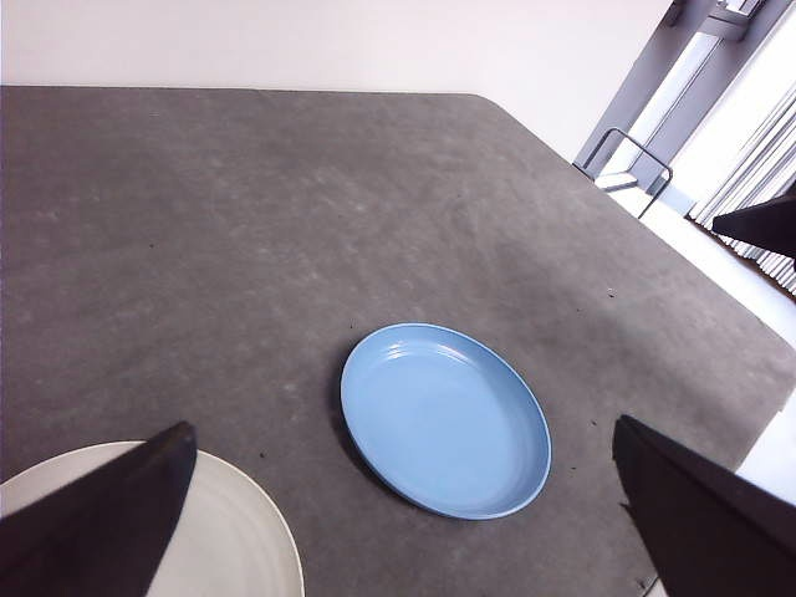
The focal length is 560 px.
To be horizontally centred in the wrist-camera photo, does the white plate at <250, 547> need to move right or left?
right

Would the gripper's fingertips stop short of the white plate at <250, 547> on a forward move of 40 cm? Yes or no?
no

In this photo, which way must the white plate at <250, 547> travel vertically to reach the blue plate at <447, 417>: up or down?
up

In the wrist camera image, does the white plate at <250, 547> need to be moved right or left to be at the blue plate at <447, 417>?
right

